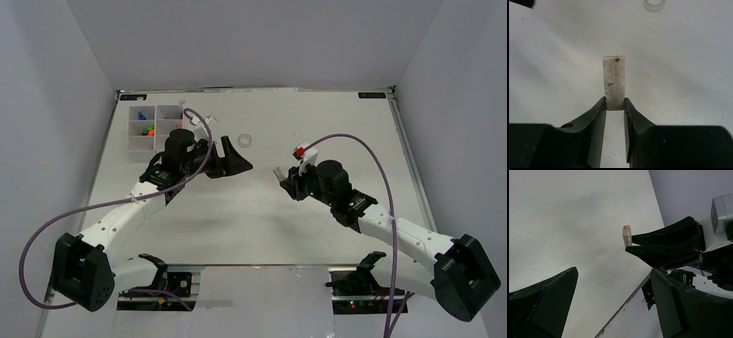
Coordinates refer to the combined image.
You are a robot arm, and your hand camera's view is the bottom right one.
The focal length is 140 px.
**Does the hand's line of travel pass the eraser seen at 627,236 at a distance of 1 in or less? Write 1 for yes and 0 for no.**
0

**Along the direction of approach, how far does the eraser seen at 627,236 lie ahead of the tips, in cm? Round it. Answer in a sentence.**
In the gripper's forward direction, the gap from the tips to the eraser seen at 627,236 measures 9 cm.

